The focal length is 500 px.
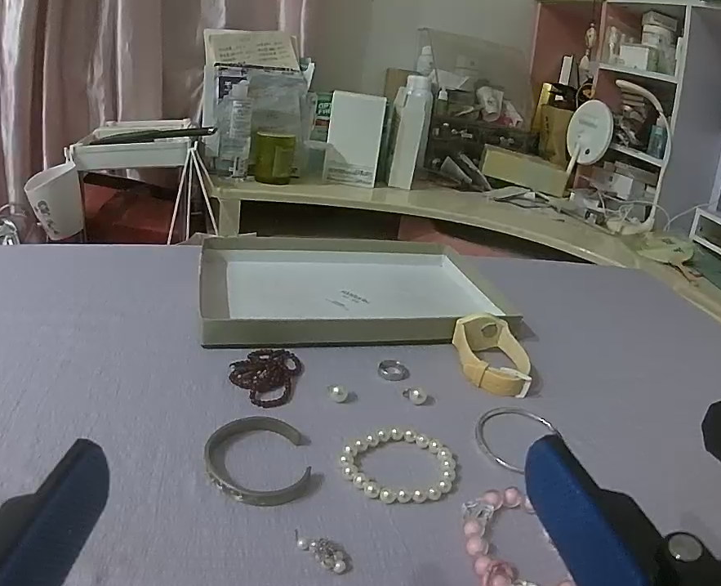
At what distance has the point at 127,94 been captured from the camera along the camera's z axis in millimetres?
993

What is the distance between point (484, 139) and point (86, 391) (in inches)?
45.55

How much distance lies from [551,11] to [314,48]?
758 millimetres

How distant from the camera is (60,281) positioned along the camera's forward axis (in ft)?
1.486

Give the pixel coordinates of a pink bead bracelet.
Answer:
[507,574]

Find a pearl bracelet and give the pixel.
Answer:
[398, 467]

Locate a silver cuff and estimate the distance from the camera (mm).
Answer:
(257,471), 278 mm

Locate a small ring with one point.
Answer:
(392, 369)

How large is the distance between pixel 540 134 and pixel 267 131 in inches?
31.33

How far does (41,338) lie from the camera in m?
0.358

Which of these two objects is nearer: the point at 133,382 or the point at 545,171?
the point at 133,382

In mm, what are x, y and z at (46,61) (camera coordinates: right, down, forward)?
(-691, -530, 879)

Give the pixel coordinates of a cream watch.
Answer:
(491, 360)

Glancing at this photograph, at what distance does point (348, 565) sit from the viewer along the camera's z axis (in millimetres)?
228

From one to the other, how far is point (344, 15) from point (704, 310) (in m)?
1.044

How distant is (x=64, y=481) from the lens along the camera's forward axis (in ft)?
0.262

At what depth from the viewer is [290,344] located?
1.344 feet

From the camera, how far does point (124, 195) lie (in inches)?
34.82

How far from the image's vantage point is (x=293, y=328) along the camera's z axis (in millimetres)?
398

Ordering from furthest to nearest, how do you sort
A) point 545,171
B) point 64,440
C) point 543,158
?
point 543,158 → point 545,171 → point 64,440

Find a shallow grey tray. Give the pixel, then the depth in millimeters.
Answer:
[322,334], 407 millimeters

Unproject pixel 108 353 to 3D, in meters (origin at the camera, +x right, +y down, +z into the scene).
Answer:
(-0.198, 0.047, 0.357)
